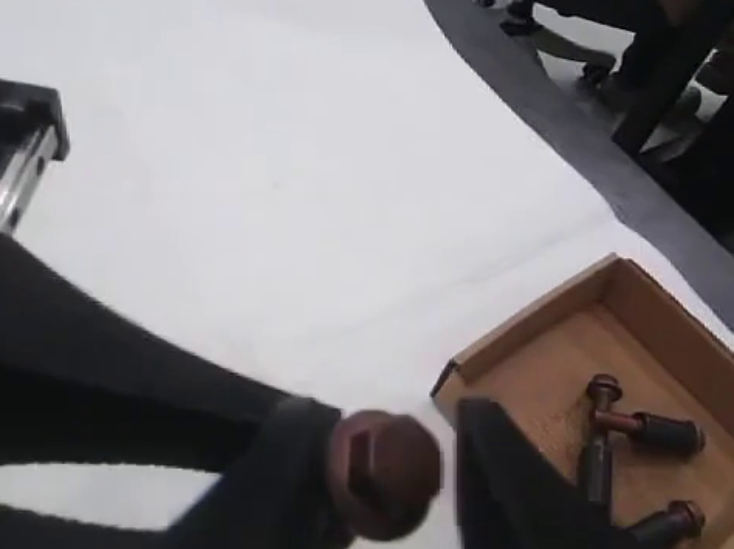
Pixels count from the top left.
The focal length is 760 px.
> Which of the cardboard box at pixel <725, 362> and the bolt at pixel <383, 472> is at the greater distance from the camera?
the cardboard box
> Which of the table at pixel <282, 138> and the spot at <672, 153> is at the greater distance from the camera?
the spot at <672, 153>
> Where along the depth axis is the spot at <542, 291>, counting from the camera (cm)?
roughly 49.5 centimetres
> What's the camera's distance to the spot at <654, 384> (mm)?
roughly 471 millimetres
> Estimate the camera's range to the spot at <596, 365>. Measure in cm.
roughly 46.8 centimetres
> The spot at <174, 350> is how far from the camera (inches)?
roughly 5.3 inches
